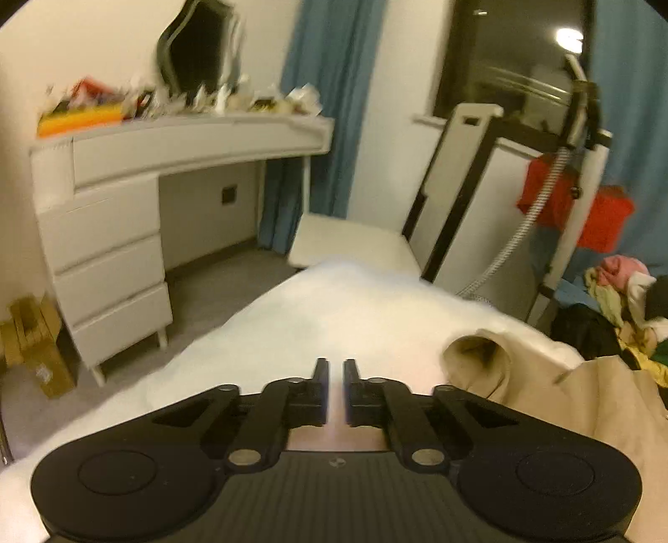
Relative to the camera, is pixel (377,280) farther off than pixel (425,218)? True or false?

false

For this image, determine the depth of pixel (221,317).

The depth is 120.7 centimetres.

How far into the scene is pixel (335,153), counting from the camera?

140.6 centimetres.

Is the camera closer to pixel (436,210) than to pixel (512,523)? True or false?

false

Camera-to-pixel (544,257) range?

83.1 centimetres, roughly.

